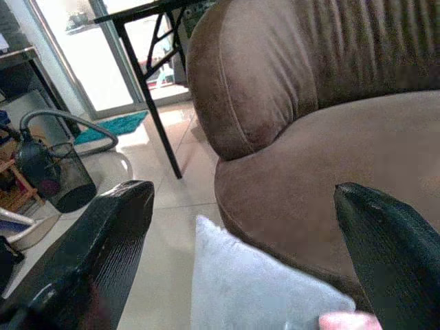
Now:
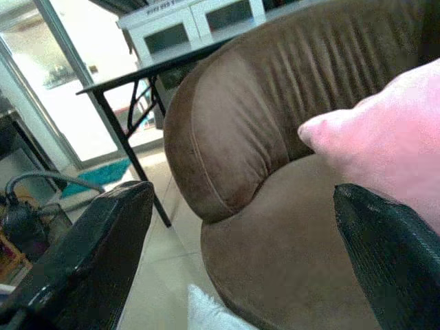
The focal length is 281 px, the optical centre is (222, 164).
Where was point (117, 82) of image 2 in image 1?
[139, 11]
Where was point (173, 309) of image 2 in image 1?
[177, 253]
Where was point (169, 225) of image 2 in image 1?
[180, 177]
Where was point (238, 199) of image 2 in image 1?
[260, 137]
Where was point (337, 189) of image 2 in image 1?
on the gripper
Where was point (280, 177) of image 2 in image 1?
[307, 122]
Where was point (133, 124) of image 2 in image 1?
[153, 66]
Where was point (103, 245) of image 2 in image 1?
on the gripper
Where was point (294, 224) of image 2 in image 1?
[322, 161]
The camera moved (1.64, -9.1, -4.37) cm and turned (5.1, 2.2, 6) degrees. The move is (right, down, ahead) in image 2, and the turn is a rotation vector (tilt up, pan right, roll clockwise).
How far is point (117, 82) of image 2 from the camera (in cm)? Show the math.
Same point in image 1: (139, 11)
Lens distortion: small
With the camera's turn undone = (139, 11) rotated by (-5.1, -2.2, -6) degrees = (117, 50)
Disparity in y = 50 - 82 = -32 px
Pixels from centre = 50 - 164 = -114 px
Depth = (focal length * move down - pixels from centre * move ahead) / disparity = (281 * (-9.1) - (-114) * (-4.37)) / (-32) = (-2557.1 - 498.18) / (-32) = -3055.28 / (-32) = 95.5 cm
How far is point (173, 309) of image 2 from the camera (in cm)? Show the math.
Same point in image 1: (177, 253)
Lens distortion: small
With the camera's turn undone = (177, 253) rotated by (-5.1, -2.2, -6) degrees = (175, 287)
Disparity in y = 287 - 309 = -22 px
Pixels from centre = 287 - 164 = 123 px
Depth = (focal length * move down - pixels from centre * move ahead) / disparity = (281 * (-9.1) - 123 * (-4.37)) / (-22) = (-2557.1 - (-537.51)) / (-22) = -2019.59 / (-22) = 91.8 cm
